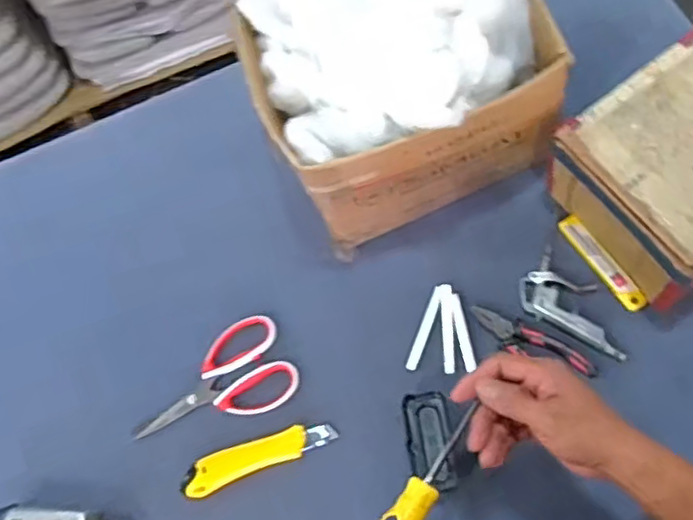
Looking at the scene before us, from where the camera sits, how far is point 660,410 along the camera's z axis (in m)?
0.639

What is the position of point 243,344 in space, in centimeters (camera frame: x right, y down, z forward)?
(-11.4, 10.0, 78.8)

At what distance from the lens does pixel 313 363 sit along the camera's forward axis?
0.750 m

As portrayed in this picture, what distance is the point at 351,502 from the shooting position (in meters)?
0.687

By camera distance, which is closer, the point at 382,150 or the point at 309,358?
the point at 382,150

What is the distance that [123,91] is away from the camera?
5.969ft

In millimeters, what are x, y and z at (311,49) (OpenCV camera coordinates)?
(-31, -220, 682)

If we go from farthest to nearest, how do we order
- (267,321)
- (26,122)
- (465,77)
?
(26,122) → (267,321) → (465,77)

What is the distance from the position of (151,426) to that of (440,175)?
42.7 cm

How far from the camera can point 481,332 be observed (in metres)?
0.717

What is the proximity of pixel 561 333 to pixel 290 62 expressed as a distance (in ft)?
1.360

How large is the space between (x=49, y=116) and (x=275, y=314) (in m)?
1.347

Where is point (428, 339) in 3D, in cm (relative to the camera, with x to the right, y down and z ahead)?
(9.8, 9.1, 72.7)

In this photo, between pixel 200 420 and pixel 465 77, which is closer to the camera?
pixel 465 77

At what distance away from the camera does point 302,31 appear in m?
0.680

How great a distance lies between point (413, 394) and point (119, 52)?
4.465 feet

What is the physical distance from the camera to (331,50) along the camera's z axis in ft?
2.207

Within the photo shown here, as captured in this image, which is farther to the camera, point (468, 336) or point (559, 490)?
point (468, 336)

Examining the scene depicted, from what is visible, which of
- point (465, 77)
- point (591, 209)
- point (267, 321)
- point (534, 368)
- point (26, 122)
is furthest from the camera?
point (26, 122)

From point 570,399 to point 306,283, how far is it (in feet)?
1.295

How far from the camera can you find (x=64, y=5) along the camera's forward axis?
1.571 m

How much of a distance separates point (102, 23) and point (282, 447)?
50.74 inches

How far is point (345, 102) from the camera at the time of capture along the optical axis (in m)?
0.657
